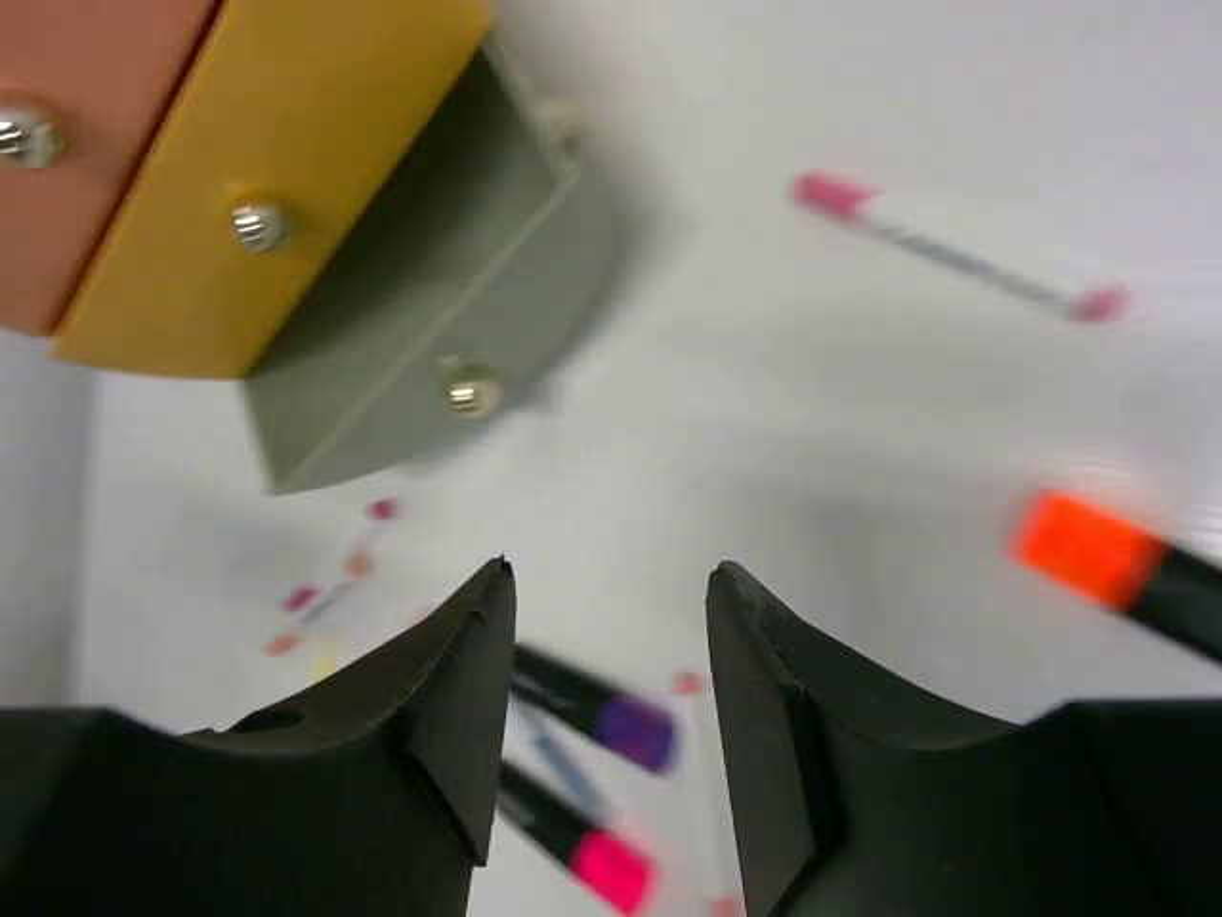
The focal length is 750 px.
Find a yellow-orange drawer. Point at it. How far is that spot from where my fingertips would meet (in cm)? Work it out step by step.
Where the fingertips would meet: at (610, 577), depth ≈ 14.9 cm
Yellow-orange drawer: at (308, 96), depth ≈ 26.2 cm
Ahead = object depth − fingertip depth = 26.2 − 14.9 = 11.3 cm
Right of the fingertips ≈ -10.9 cm
Down from the fingertips ≈ -15.2 cm
Distance = √(ahead² + right² + down²) = √(11.3² + (-10.9)² + (-15.2)²) = 21.9 cm
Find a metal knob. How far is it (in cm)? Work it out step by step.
Pixel: (31, 142)
Edges: (32, 111), (32, 169)
Apparent size = 169 − 111 = 58 px
Actual size ≈ 1.7 cm
Depth = focal length × actual size / apparent size = 750 × 1.7 / 58 = 22.0 cm
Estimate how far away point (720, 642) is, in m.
0.129
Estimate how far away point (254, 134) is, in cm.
26.5
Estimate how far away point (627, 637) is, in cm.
35.2
